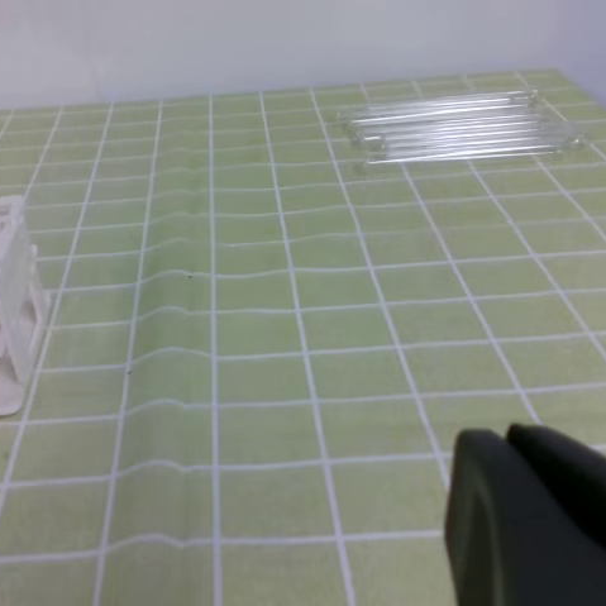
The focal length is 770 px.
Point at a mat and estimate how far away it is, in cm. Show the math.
Location: (452, 127)
Opposite edges: (350, 138), (564, 118)
Size in the image = √((564 − 350)² + (138 − 118)²) = 215 px
Physical size ≈ 17.3 cm
Distance from the camera = focal length × physical size / size in the image = 770 × 17.3 / 215 = 62.0 cm
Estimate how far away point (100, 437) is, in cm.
35.3
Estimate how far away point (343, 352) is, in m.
0.394
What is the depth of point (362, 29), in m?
0.723
